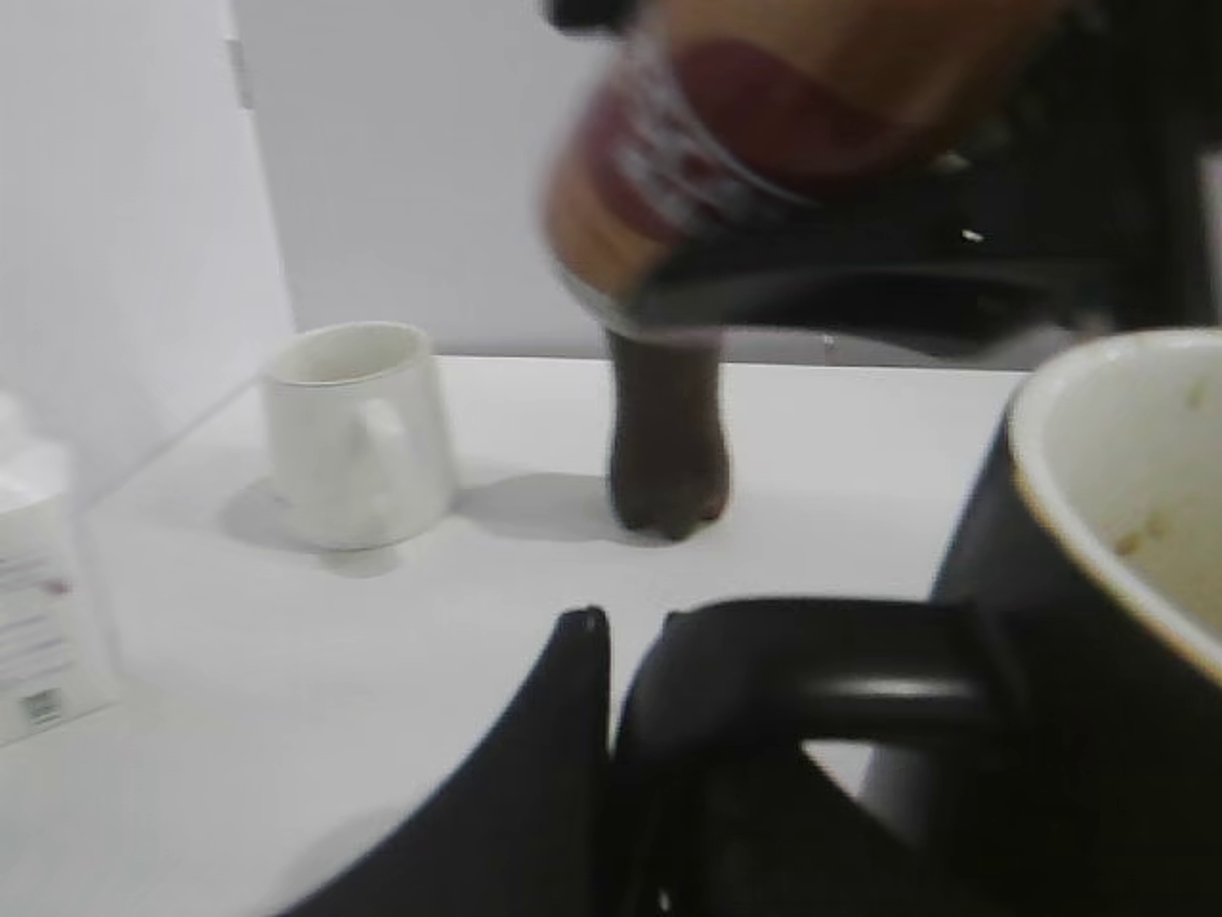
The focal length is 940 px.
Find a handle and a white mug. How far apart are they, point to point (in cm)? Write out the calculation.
Handle: at (858, 669), depth ≈ 7.2 cm
White mug: at (363, 432), depth ≈ 42.6 cm
Difference in the image plane ≈ 13.2 cm
Depth difference = 42.6 - 7.2 = 35.4 cm
Total distance = sqrt(difference in the image plane^2 + depth difference^2) = sqrt(13.2^2 + 35.4^2) = 37.8 cm
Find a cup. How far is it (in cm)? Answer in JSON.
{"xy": [1087, 648], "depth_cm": 6.9}
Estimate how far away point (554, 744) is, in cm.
8.5
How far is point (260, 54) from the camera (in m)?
0.62
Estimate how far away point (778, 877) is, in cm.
6.5
